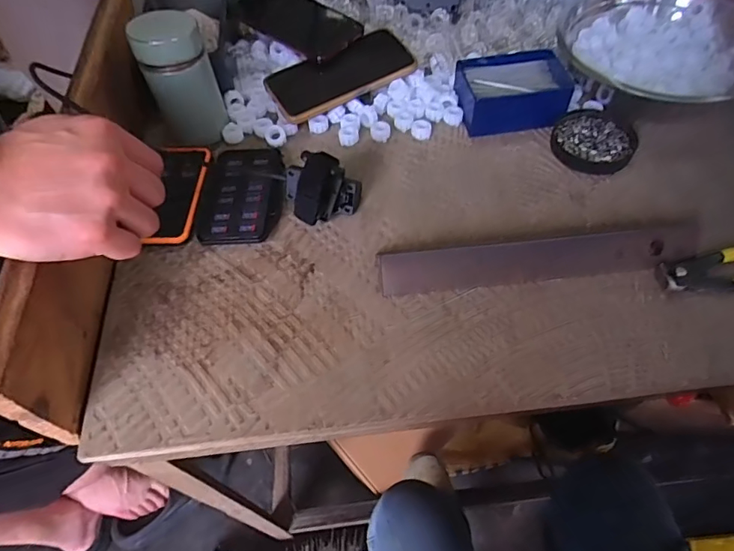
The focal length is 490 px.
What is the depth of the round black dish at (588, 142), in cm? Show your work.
Edges: (549, 142), (638, 142)
True size ≈ 9.6 cm
Size in pixels = 638 − 549 = 89 px
Depth = focal length × true size / size in pixels = 490 × 9.6 / 89 = 52.9 cm
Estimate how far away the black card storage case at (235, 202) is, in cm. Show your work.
Edges: (240, 149), (240, 243)
True size ≈ 9.4 cm
Size in pixels = 243 − 149 = 94 px
Depth = focal length × true size / size in pixels = 490 × 9.4 / 94 = 49.0 cm
